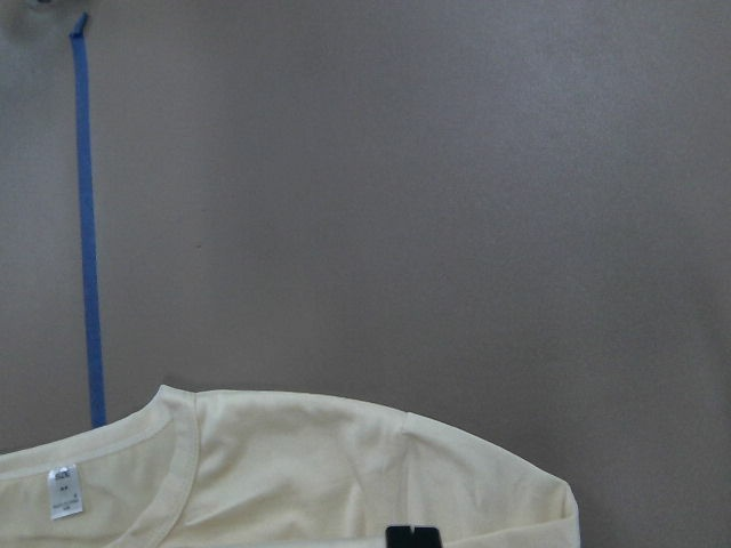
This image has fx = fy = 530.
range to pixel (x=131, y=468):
29.0 cm
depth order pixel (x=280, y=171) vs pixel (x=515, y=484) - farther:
pixel (x=280, y=171)
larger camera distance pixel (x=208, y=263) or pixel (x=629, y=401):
pixel (x=208, y=263)
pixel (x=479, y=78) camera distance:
27.5 cm
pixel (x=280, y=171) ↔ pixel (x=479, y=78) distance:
11.8 cm
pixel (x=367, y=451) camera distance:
25.6 cm
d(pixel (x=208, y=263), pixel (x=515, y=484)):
19.6 cm
